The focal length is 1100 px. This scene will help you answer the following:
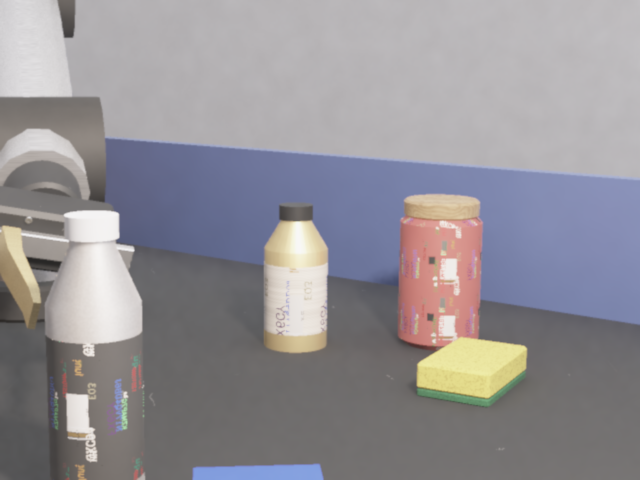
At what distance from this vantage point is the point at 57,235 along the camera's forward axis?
0.767 metres

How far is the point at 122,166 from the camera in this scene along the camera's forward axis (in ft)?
4.845

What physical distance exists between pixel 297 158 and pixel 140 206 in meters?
0.276

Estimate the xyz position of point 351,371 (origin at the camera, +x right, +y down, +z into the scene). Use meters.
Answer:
(0.026, 0.108, 0.906)

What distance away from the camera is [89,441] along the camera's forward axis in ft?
2.015

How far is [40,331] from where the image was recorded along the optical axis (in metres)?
1.023

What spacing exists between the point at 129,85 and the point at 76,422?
11.974ft

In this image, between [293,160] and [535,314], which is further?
[293,160]

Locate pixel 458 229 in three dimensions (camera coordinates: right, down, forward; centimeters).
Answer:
(11.9, -0.9, 94.8)

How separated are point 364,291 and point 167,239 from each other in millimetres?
348

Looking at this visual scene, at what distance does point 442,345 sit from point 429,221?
110 mm

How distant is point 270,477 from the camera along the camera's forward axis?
579mm

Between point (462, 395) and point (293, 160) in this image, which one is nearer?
point (462, 395)

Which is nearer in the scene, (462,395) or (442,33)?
(462,395)

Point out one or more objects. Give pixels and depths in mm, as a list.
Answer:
- jar (439, 270): 953 mm

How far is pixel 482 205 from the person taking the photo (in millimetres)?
1159

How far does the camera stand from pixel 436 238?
0.948 metres

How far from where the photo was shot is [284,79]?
12.940ft
